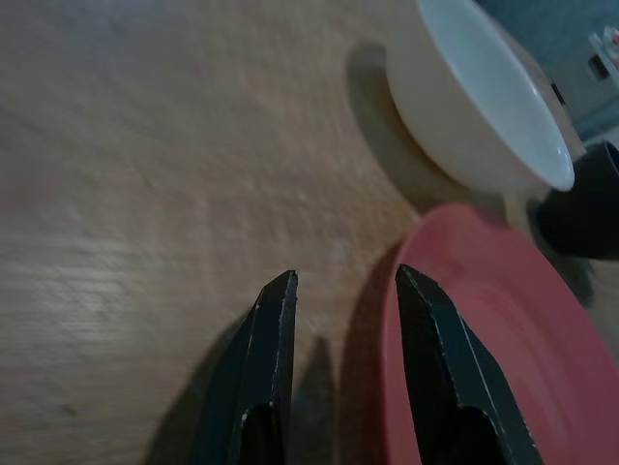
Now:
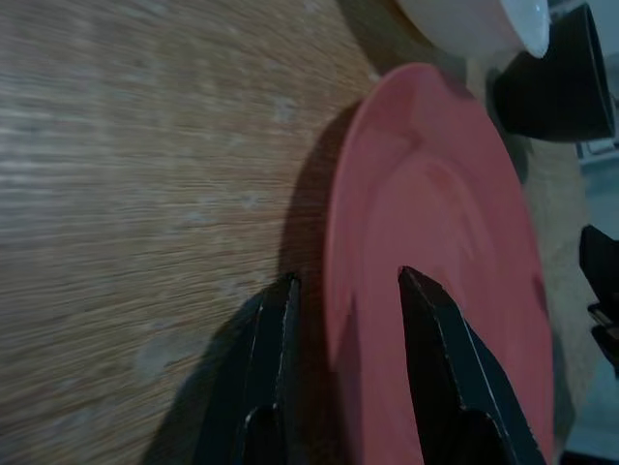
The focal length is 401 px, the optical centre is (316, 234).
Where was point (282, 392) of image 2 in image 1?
on the gripper
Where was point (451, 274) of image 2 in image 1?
hidden
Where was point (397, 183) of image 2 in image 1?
hidden
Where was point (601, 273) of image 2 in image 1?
out of view
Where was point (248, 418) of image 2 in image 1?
on the gripper
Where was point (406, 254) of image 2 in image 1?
hidden
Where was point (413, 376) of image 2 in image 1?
on the gripper
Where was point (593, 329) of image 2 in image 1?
out of view
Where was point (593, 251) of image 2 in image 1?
out of view
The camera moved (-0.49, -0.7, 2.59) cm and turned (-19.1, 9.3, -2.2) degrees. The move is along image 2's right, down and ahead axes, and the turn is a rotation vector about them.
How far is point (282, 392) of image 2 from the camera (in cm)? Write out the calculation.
Same point in image 1: it moves with the camera, so can't triangulate
Depth ≈ 7.2 cm
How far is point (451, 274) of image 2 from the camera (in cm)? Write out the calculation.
Same point in image 1: hidden, so can't triangulate
Depth ≈ 19.4 cm
